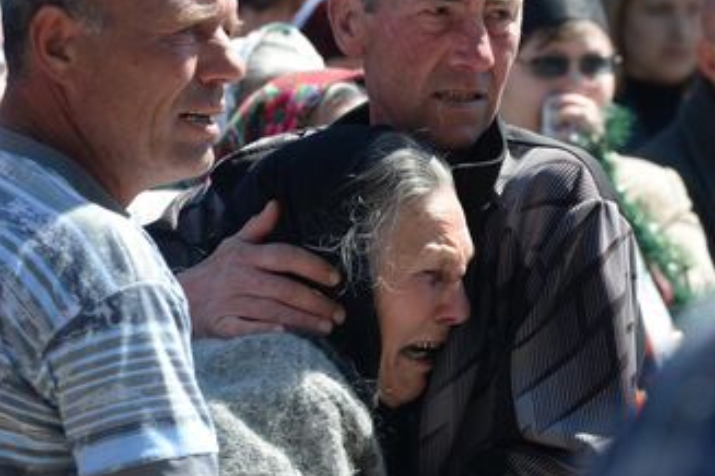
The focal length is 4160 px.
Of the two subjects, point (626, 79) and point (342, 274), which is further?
point (626, 79)

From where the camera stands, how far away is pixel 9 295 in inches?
186

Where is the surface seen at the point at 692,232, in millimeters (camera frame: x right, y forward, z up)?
(709, 8802, 12)

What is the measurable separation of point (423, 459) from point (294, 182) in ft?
1.52

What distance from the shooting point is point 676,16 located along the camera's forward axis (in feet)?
40.4

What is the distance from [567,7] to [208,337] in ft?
14.1

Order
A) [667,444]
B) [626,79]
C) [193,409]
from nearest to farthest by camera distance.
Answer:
1. [667,444]
2. [193,409]
3. [626,79]

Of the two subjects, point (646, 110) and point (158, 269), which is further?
point (646, 110)

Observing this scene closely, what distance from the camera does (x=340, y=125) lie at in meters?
6.31

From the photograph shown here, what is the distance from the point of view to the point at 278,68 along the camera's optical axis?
8.29 meters

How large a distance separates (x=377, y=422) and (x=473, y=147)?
55 centimetres

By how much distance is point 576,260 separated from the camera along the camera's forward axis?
6.07 metres

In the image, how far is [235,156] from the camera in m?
6.53

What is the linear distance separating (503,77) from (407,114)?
18 centimetres

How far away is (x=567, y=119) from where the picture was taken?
31.4 feet

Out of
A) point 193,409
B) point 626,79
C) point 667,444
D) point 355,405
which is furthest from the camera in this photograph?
point 626,79

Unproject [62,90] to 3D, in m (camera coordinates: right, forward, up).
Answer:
(-0.37, 5.17, 0.18)

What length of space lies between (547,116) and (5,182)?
4.93m

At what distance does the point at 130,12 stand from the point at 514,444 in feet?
3.65

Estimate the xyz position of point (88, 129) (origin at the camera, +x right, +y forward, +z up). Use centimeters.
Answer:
(-33, 516, 13)

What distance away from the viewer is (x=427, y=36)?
6.51 meters

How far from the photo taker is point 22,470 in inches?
189
